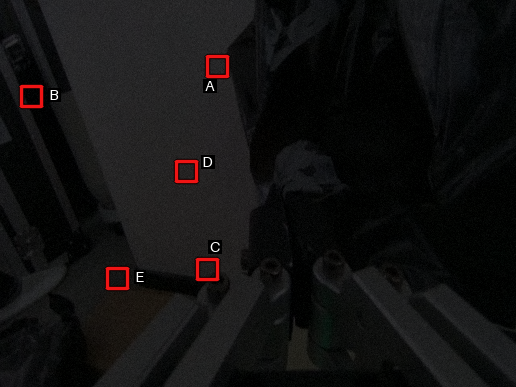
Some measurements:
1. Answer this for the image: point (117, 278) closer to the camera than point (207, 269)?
No
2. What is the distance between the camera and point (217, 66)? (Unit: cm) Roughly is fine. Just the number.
49
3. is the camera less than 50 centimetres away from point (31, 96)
No
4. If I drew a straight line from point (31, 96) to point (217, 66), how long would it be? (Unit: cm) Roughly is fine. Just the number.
124
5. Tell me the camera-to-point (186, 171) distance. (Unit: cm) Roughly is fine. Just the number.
62
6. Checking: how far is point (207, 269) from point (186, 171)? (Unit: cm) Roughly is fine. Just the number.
22
